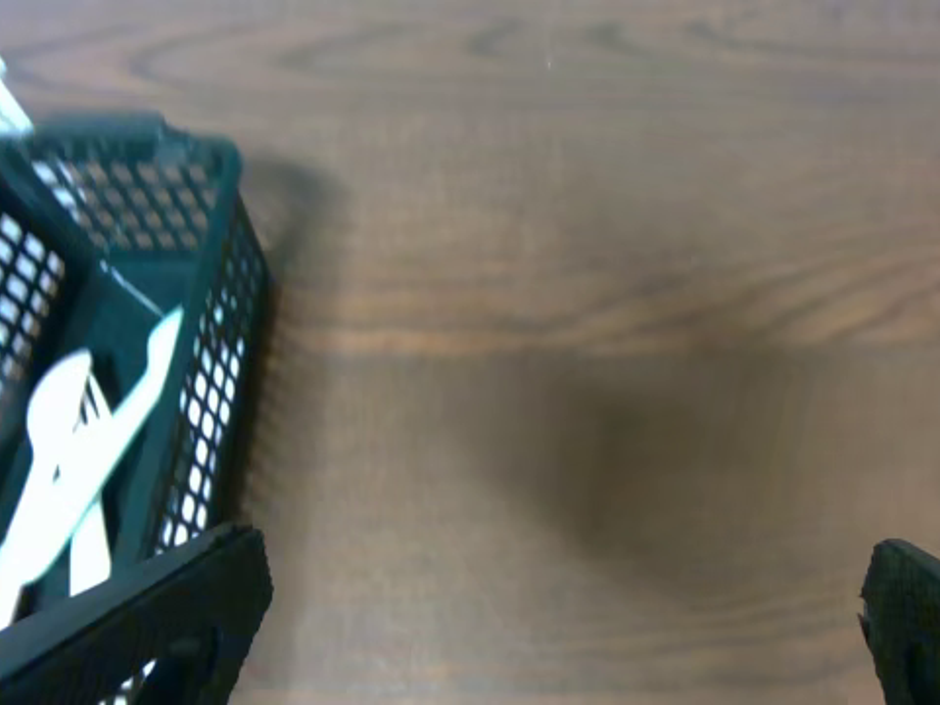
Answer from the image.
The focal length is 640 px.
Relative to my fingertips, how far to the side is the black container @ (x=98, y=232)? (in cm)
left 24.8
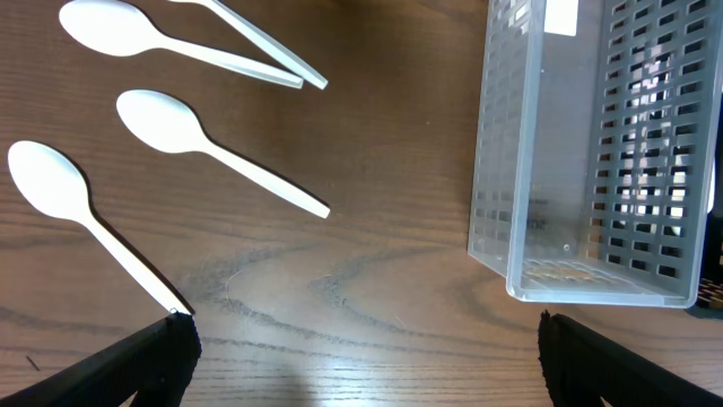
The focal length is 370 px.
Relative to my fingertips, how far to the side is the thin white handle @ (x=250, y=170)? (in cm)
left 8.4
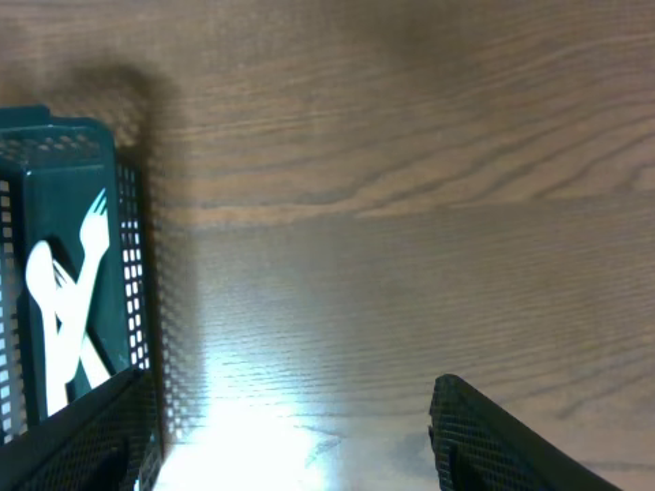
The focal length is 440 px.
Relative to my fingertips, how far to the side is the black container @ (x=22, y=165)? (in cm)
left 21.6
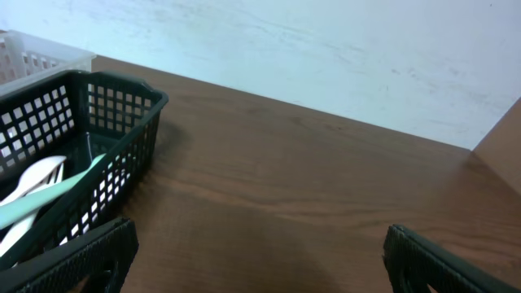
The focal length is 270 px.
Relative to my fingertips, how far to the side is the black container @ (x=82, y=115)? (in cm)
left 22.7
